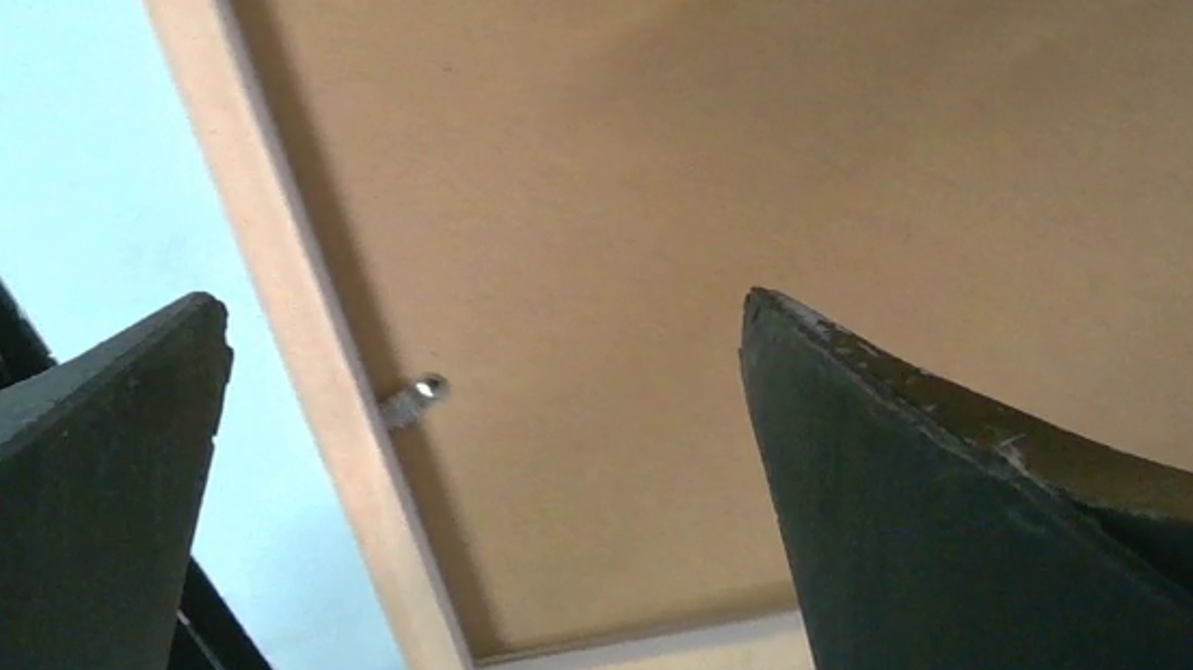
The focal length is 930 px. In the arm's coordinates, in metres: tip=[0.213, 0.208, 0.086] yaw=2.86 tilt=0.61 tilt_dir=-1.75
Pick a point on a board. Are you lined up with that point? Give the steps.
Board: at (859, 5)
Going straight down, the gripper lands at: (505, 189)
Gap right in the picture: about 0.076 m
Gap up in the picture: about 0.044 m
Picture right, in the arm's axes = (cos(yaw), sin(yaw)) = (cos(2.86), sin(2.86)) = (-0.961, 0.278)
Picture up, in the arm's axes = (-sin(yaw), cos(yaw)) = (-0.278, -0.961)
Move = gap right * picture right + gap up * picture up = 0.076 * (-0.961, 0.278) + 0.044 * (-0.278, -0.961) = (-0.085, -0.021) m
New position = tip + move = (0.213, 0.208) + (-0.085, -0.021) = (0.128, 0.187) m
Length of the move = sqrt((-0.085)^2 + (-0.021)^2) = 0.088 m
Lined up (within 0.02 m)? 0.088 >= 0.02, so no
